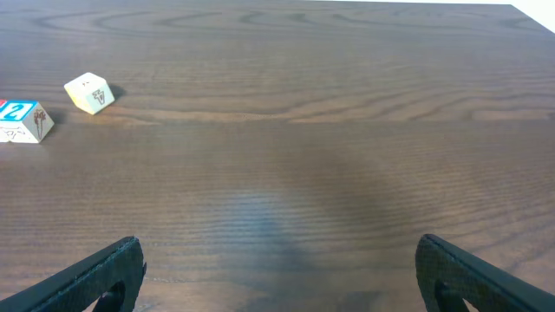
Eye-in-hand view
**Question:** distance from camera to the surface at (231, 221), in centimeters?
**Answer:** About 23.7 cm.

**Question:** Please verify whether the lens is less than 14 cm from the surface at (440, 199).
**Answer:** no

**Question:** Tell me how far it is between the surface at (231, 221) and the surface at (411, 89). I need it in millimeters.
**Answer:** 291 mm

